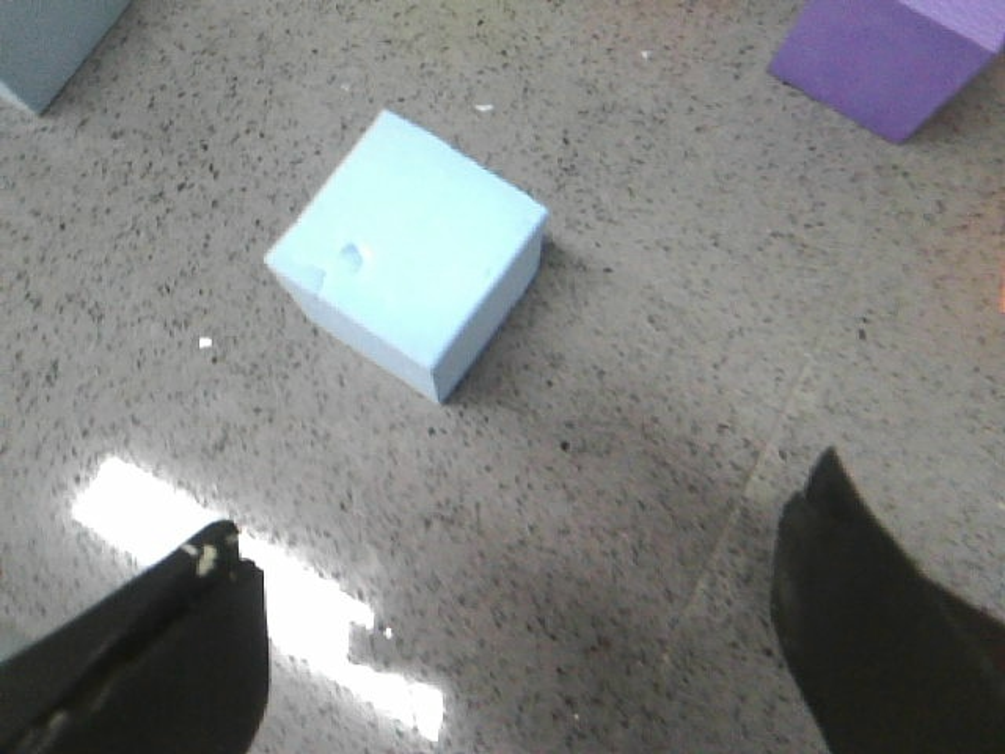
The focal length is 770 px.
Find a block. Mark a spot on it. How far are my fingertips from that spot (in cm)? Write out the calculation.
Where the fingertips would meet: at (517, 571), depth ≈ 11.7 cm
Block: at (884, 62), depth ≈ 27.3 cm
Ahead = object depth − fingertip depth = 27.3 − 11.7 = 15.6 cm
Right of the fingertips ≈ 13.2 cm
Down from the fingertips ≈ -13.6 cm
Straight-line distance = √(ahead² + right² + down²) = √(15.6² + 13.2² + (-13.6)²) = 24.5 cm
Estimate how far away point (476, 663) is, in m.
0.253
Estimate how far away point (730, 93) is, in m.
0.306
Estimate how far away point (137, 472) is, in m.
0.264
